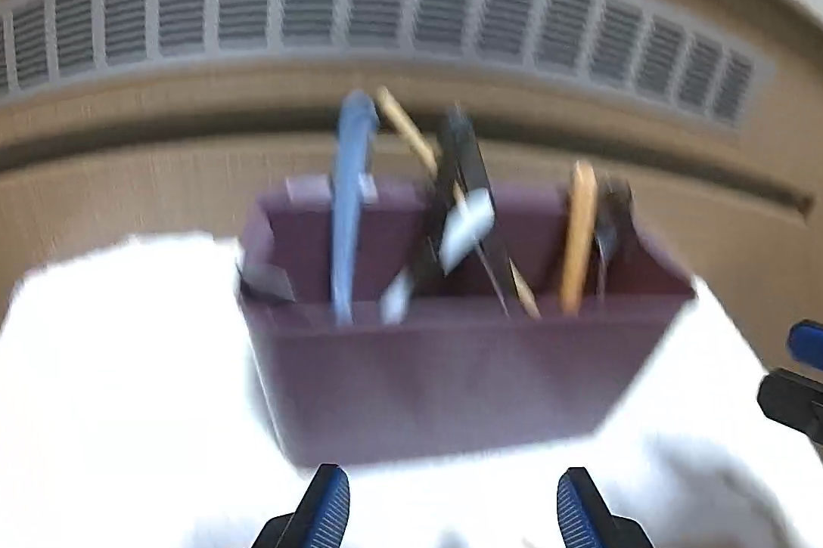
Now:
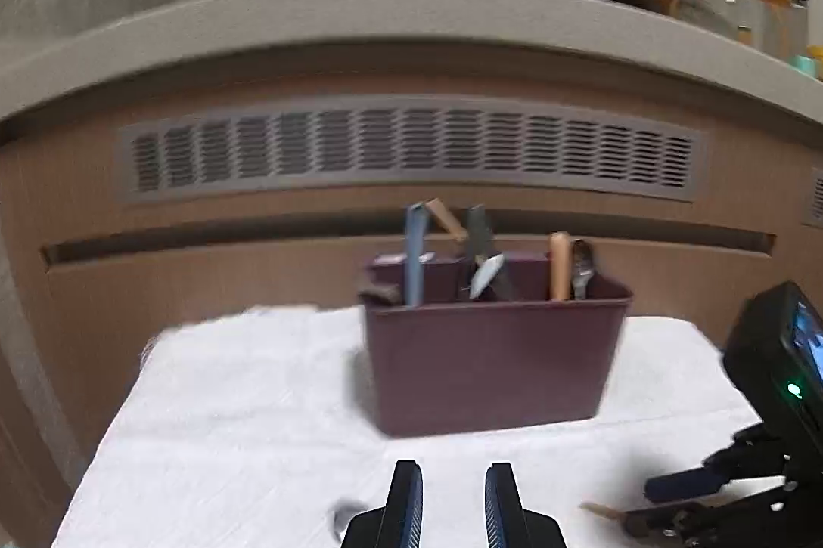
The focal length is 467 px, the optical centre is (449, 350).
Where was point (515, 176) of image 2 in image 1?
[521, 65]
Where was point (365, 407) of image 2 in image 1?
[267, 412]
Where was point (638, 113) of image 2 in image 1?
[696, 15]
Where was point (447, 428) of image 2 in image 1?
[388, 460]
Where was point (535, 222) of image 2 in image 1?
[534, 134]
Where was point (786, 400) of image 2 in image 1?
moved
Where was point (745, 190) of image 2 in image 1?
[798, 139]
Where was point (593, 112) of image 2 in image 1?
out of view
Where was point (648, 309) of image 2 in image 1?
hidden
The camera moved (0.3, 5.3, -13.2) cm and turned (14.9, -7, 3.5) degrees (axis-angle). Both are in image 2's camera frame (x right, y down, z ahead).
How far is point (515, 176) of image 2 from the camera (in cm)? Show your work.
In image 1: (521, 65)
Lens distortion: too large to triangulate
Depth ≈ 41.0 cm
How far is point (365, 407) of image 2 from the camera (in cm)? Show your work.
In image 1: (267, 412)
Lens distortion: too large to triangulate
Depth ≈ 35.7 cm
